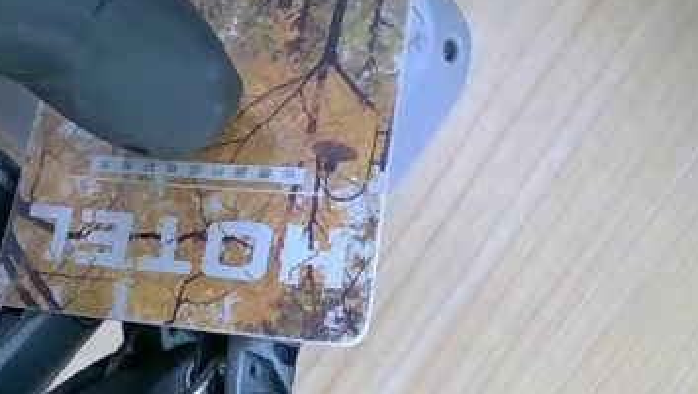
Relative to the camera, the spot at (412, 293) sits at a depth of 24.1 centimetres.
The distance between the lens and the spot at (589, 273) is 26.2 centimetres.
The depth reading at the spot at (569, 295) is 26.0 centimetres.
